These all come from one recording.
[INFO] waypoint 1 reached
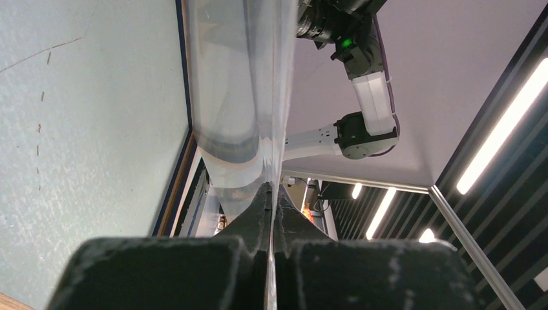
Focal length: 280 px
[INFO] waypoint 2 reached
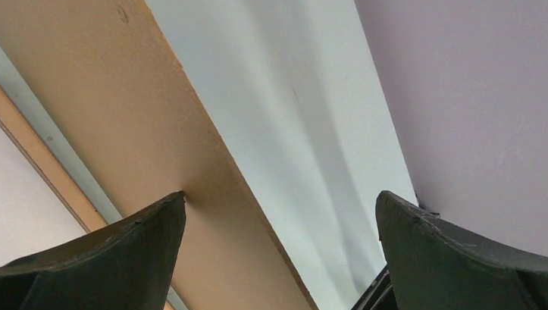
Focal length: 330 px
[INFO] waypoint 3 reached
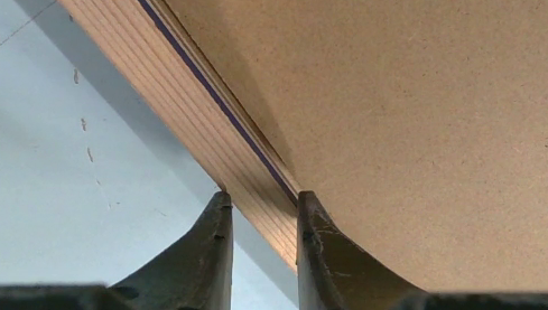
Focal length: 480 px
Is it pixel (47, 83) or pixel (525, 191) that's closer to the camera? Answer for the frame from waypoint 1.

pixel (47, 83)

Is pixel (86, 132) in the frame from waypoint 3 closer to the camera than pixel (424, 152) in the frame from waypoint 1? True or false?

true

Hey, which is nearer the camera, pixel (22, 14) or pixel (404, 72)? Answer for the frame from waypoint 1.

pixel (22, 14)

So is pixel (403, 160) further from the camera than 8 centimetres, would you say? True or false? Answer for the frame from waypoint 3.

true

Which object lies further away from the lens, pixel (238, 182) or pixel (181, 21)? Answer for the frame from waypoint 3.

pixel (238, 182)

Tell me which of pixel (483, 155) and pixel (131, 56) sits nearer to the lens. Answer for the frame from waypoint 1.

pixel (131, 56)

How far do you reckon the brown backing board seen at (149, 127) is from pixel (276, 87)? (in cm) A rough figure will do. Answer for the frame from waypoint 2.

37

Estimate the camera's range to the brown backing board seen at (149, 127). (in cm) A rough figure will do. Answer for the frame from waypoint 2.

15

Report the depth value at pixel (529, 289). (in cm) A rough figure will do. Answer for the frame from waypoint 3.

21

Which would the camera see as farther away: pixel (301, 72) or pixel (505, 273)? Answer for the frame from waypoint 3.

pixel (505, 273)

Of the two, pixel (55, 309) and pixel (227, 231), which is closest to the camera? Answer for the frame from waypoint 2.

pixel (55, 309)

